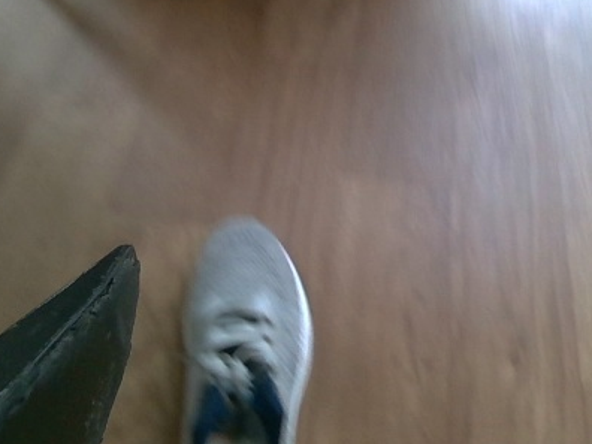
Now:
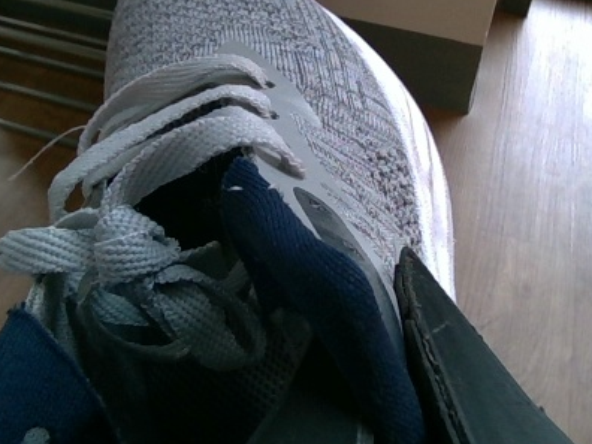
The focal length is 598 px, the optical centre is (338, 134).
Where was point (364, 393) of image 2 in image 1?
on the gripper
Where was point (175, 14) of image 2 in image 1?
moved
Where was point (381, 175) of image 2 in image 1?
moved
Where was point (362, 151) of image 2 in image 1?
moved
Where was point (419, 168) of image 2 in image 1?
moved
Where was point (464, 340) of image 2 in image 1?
on the gripper
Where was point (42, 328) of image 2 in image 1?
on the gripper
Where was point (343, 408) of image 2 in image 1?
on the gripper
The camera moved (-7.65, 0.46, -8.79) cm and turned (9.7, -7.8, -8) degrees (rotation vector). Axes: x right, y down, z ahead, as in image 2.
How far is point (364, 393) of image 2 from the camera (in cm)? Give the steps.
Match in image 1: it moves with the camera, so can't triangulate
Depth ≈ 6.5 cm
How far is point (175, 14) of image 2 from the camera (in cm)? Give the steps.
Match in image 1: it moved, so can't triangulate
Depth ≈ 17.5 cm
